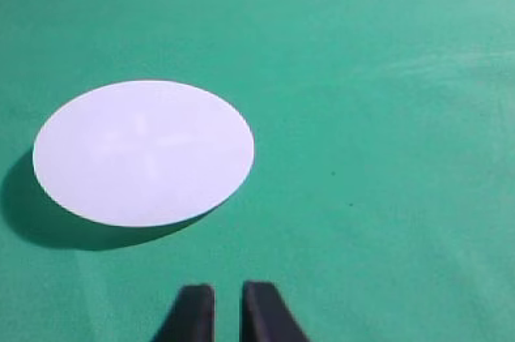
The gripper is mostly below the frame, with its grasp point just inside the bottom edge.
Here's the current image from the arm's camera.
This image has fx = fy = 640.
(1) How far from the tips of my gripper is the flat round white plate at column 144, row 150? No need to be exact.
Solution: Something like 24 cm.
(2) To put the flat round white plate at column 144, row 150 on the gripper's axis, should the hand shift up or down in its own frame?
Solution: Move down.
